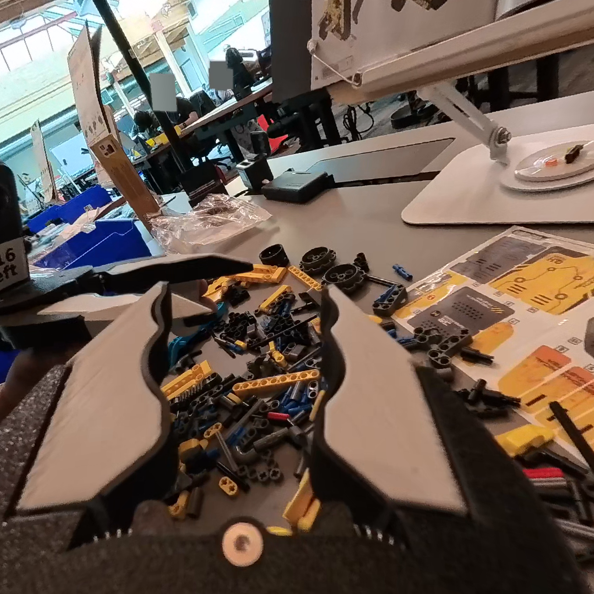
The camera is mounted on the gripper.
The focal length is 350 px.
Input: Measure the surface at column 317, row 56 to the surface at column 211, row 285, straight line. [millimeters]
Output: 257 mm
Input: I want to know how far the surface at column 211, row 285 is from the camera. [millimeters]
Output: 436 mm
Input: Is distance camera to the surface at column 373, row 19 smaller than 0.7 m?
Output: yep
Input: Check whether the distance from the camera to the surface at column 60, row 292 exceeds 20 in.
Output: nope
